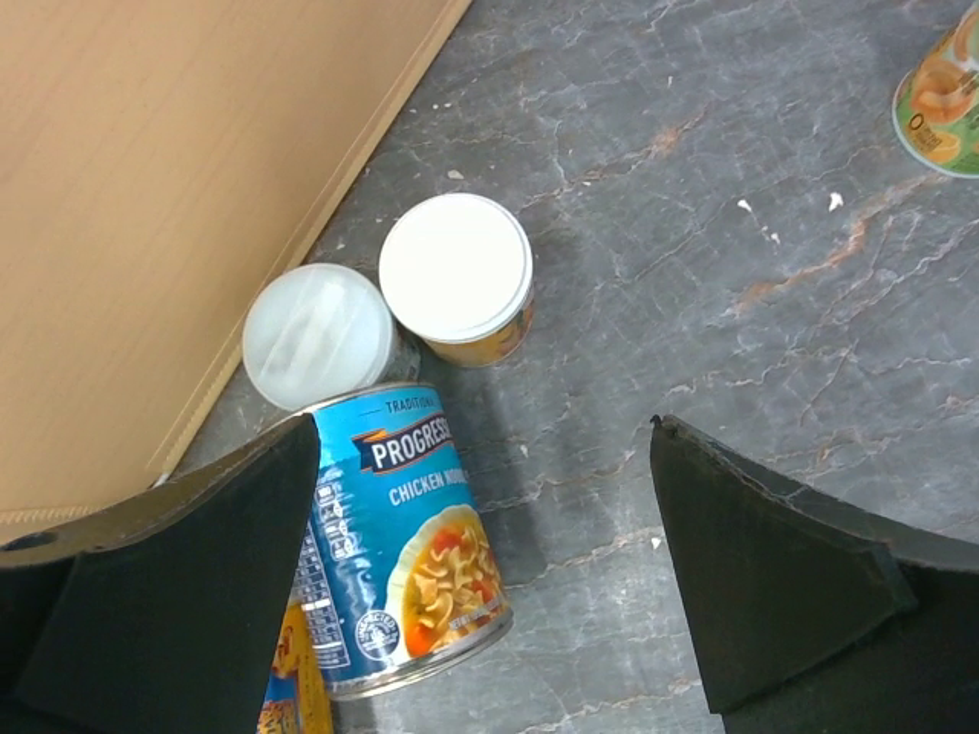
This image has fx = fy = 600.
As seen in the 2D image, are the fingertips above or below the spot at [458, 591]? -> above
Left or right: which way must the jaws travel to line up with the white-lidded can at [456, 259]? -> left
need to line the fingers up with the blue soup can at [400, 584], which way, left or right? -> left
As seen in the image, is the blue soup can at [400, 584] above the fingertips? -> no
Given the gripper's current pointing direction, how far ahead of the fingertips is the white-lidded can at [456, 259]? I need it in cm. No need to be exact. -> roughly 12 centimetres
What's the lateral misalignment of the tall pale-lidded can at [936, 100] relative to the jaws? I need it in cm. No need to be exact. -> right: 22 centimetres
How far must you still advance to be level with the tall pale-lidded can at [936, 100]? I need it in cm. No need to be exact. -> roughly 20 centimetres
